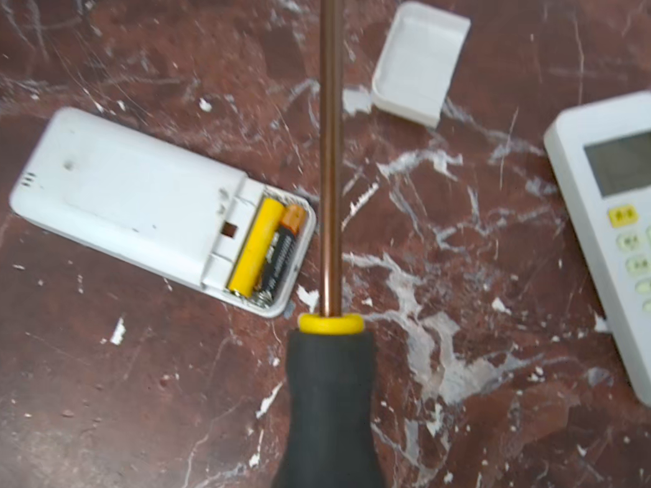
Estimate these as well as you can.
To stop the batteries from being pushed sideways into the white remote, which side of the batteries should a stopper go on, right or left, as the camera sees it?
left
Would a gripper starting at the right edge of the image have more or less risk of hitting the white remote than one at the left edge?
less
